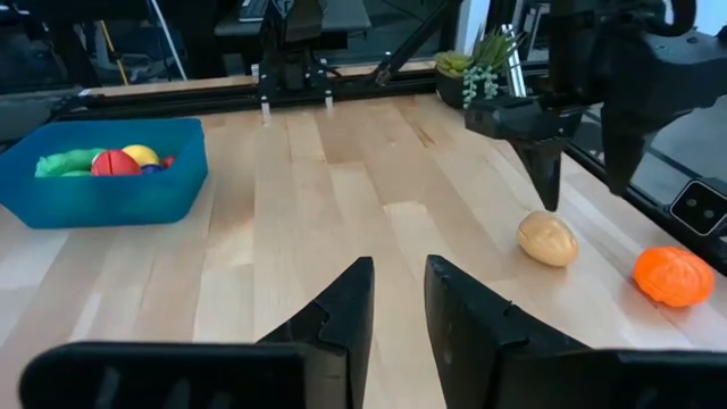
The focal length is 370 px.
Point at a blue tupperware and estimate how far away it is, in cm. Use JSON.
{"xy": [144, 199], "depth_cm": 36.5}
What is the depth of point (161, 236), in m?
0.374
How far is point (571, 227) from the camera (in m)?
0.386
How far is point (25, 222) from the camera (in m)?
0.373
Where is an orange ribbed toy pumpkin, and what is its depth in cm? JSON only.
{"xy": [673, 274], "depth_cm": 29.3}
